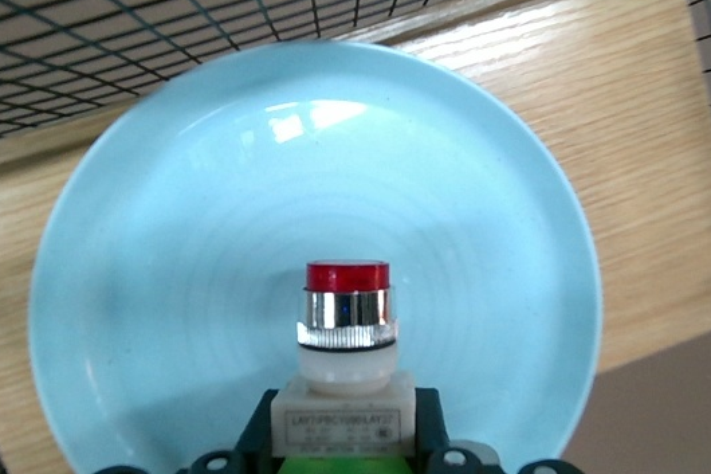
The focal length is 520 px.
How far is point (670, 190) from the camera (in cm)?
19.8
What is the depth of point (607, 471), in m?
0.395
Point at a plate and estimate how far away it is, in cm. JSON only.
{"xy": [282, 156], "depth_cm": 17.4}
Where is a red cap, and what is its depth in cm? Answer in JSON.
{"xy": [323, 275], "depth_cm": 14.2}
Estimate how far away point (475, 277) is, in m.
0.190
